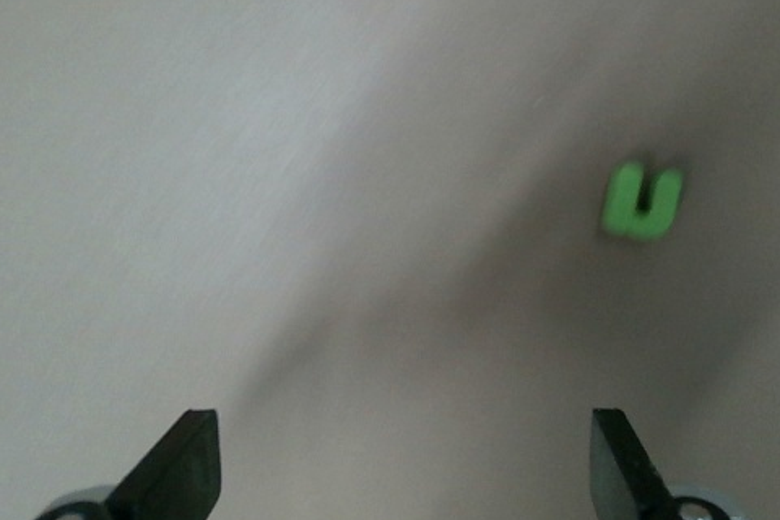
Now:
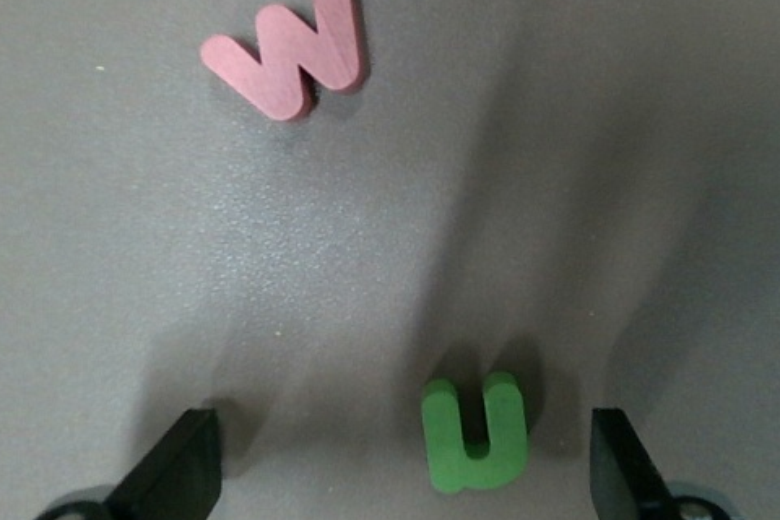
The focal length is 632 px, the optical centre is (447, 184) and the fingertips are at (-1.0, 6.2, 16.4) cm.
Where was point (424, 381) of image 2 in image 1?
[617, 162]
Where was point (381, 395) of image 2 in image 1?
[587, 163]
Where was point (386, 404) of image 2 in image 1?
[585, 170]
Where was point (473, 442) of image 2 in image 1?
[640, 207]
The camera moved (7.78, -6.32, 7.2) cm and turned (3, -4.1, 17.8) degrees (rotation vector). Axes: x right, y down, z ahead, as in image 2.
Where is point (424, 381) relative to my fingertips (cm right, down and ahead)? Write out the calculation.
Same point in image 1: (617, 162)
Lens distortion: small
Corrected for the turn = (617, 162) rotated by (-3, 4.1, -17.8) degrees = (655, 136)
Shift in y = 136 - 381 = -245 px
Pixels from centre = 136 - 184 = -48 px
Depth = (focal length · move down - pixels from centre · move ahead) / shift = (632 · (-6.32) - (-48) · 7.2) / (-245) = (-3994.24 - (-345.6)) / (-245) = -3648.64 / (-245) = 14.9 cm
Right of the camera = (x - centre x) · depth / focal length = (424 - 447) · 14.9 / 632 = -0.5 cm
Down from the camera = (y - centre y) · depth / focal length = (381 - 184) · 14.9 / 632 = 4.6 cm
Offset = (right, down, depth) - fingertips = (-0.5, 4.6, 14.9) - (-1.0, 6.2, 16.4) = (0.5, -1.6, -1.5) cm
Is that point where the fingertips would close? maybe
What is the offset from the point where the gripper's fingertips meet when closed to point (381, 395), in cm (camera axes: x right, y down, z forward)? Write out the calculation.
Same point in image 1: (587, 163)
Lens distortion: small
Corrected for the turn = (587, 163) rotated by (-3, 4.1, -17.8) degrees = (626, 146)
Shift in y = 146 - 395 = -249 px
Pixels from centre = 146 - 184 = -38 px
Depth = (focal length · move down - pixels from centre · move ahead) / shift = (632 · (-6.32) - (-38) · 7.2) / (-249) = (-3994.24 - (-273.6)) / (-249) = -3720.64 / (-249) = 14.9 cm
Right of the camera = (x - centre x) · depth / focal length = (381 - 447) · 14.9 / 632 = -1.6 cm
Down from the camera = (y - centre y) · depth / focal length = (395 - 184) · 14.9 / 632 = 5.0 cm
Offset = (right, down, depth) - fingertips = (-1.6, 5.0, 14.9) - (-1.0, 6.2, 16.4) = (-0.6, -1.2, -1.5) cm
Is that point where the fingertips would close? maybe
